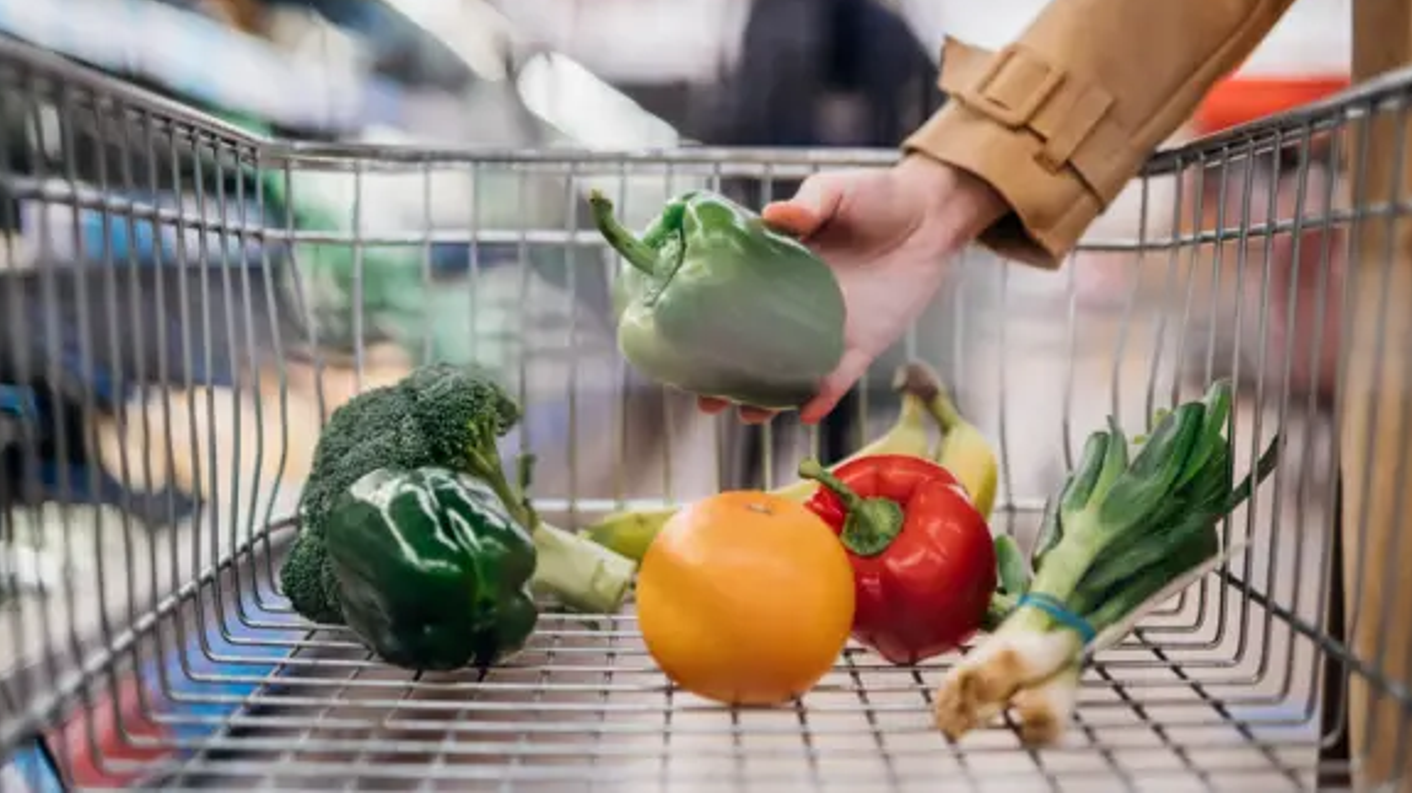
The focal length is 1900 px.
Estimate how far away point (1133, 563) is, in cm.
83.5
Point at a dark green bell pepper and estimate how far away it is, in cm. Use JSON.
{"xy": [723, 303], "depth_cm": 89.7}
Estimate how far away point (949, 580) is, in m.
0.89
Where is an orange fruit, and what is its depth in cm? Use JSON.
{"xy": [745, 597], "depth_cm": 80.9}
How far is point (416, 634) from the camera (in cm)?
83.5
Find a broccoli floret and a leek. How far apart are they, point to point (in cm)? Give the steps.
Broccoli floret: at (448, 443), depth ≈ 92.1 cm
Leek: at (1103, 563), depth ≈ 83.2 cm
Gap in the image plane ≈ 30.4 cm
Depth gap = 92.1 - 83.2 = 8.9 cm
Total distance = √(gap in the image plane² + depth gap²) = √(30.4² + 8.9²) = 31.7 cm
